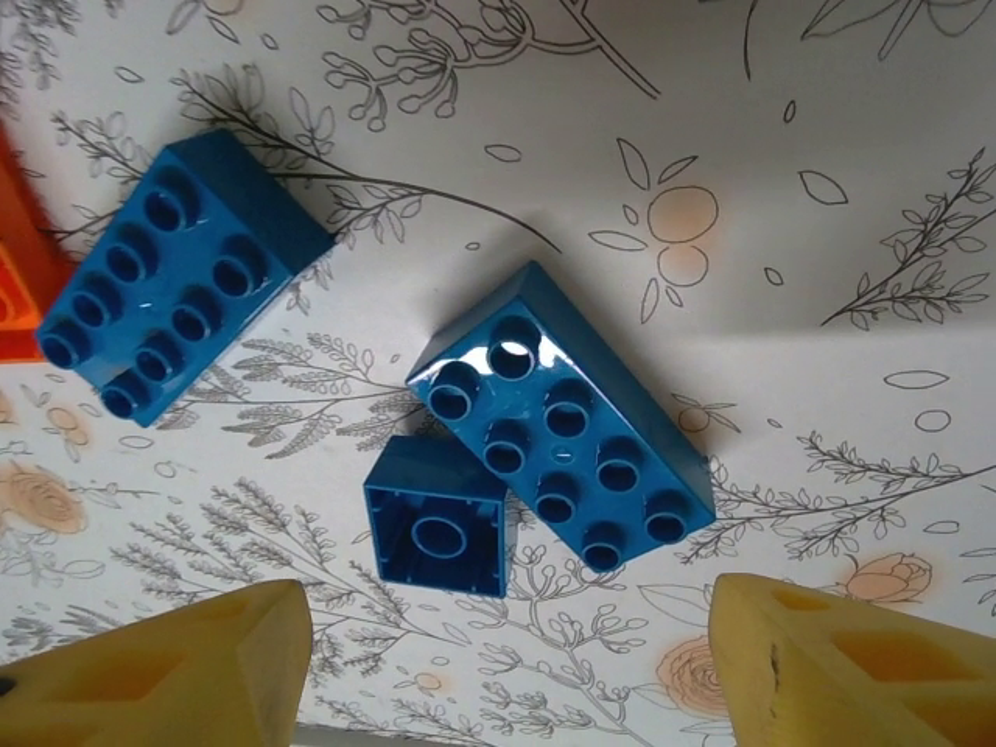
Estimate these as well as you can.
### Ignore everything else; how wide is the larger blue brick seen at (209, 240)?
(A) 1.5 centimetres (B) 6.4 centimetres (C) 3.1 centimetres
(C)

